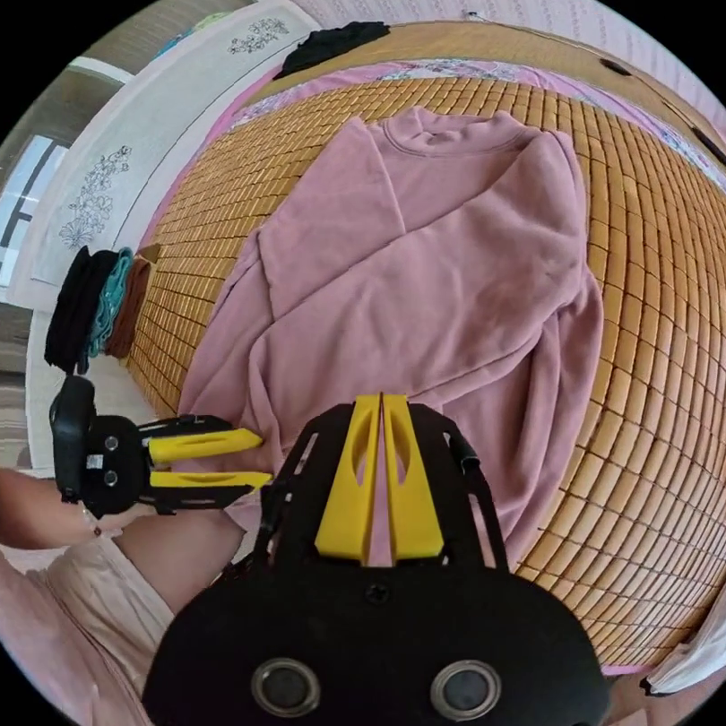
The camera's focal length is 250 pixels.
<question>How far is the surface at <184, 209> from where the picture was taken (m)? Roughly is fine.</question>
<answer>0.59 m.</answer>
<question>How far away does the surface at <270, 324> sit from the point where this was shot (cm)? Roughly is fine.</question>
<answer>30 cm.</answer>
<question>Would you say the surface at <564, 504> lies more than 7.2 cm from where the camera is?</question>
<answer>Yep.</answer>
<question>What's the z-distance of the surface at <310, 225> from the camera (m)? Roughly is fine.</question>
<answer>0.31 m.</answer>
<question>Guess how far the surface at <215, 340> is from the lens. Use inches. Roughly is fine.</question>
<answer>14 in.</answer>
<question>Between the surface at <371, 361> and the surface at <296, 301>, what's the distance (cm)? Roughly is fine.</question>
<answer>12 cm.</answer>
